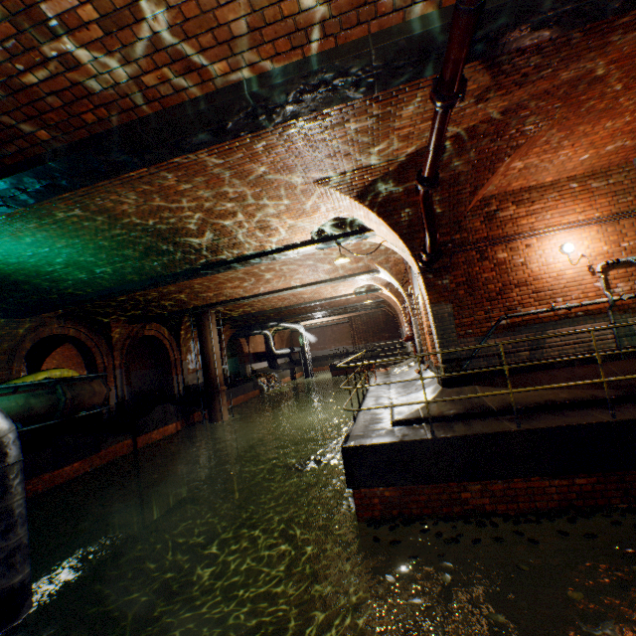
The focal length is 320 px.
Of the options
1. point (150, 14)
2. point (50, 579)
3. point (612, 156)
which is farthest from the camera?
point (50, 579)

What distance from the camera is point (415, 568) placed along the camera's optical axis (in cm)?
503

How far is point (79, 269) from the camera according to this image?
8.27m

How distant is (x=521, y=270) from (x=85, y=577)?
50.4 ft

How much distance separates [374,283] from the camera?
16.7 meters

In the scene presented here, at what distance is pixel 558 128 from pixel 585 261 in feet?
9.27

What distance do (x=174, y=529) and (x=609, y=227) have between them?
17.4 m

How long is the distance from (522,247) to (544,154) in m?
1.83

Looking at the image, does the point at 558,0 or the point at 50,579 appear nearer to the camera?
the point at 558,0

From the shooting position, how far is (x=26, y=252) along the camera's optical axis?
697 cm

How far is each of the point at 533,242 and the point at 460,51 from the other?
5358mm

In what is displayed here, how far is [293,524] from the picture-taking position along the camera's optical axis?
1295 centimetres

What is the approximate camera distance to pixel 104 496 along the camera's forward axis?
11.6m

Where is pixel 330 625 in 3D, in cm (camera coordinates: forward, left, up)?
(774, -30, -749)

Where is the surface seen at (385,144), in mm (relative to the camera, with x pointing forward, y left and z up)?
(5168, -1090, 2818)

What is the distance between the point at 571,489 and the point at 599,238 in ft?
16.9

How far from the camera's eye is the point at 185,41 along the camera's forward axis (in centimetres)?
282

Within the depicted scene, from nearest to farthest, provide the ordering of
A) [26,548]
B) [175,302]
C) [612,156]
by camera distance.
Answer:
1. [26,548]
2. [612,156]
3. [175,302]

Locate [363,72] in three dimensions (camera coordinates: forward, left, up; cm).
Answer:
(314, -45, 243)

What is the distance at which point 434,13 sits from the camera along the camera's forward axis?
2.80 metres

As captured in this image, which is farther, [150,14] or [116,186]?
[116,186]

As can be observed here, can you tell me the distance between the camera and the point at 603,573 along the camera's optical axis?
4.49m

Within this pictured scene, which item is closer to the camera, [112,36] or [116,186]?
[112,36]
